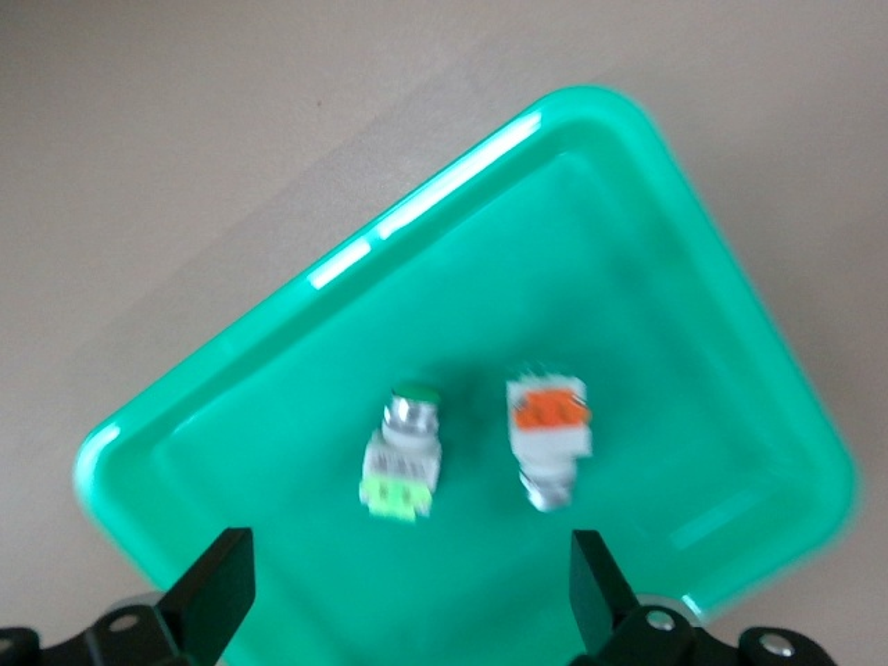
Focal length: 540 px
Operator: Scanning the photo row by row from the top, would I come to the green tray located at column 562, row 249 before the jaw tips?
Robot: yes
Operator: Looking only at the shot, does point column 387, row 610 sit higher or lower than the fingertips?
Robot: lower
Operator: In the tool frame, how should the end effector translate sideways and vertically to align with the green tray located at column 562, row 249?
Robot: right by 0.07 metres, up by 0.10 metres
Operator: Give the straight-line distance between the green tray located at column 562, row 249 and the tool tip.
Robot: around 0.17 metres
